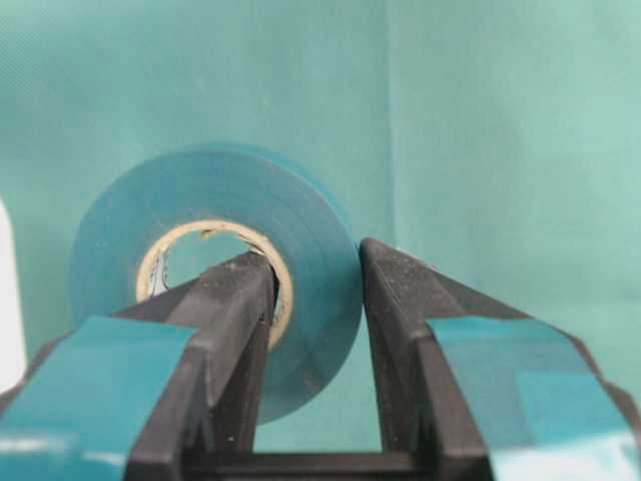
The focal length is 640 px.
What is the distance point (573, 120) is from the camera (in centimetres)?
28.8

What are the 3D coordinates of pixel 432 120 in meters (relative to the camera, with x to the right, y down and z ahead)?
(0.055, -0.052, 0.287)

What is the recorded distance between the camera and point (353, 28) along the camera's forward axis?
0.930 ft

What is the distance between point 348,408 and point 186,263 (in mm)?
100

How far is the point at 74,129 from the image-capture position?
0.933 ft

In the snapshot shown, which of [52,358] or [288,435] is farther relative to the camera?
[288,435]

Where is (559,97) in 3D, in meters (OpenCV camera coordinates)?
(0.113, -0.063, 0.287)

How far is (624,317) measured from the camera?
29.4 cm

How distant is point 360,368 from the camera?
294 millimetres

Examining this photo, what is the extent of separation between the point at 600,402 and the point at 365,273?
73 mm

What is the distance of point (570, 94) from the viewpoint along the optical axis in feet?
0.942

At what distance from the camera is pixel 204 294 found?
0.118 m

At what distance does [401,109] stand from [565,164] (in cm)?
7.9

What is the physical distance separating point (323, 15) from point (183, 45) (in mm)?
63

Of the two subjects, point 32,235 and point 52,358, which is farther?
point 32,235

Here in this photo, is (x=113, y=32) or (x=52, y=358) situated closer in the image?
(x=52, y=358)

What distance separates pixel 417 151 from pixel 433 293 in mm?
182

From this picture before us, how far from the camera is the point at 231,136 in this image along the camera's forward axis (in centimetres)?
28.6

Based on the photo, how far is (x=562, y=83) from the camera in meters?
0.287

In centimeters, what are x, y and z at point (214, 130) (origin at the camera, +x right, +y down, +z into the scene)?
(-4.3, -4.7, 28.6)

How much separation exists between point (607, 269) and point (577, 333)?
1.28 inches
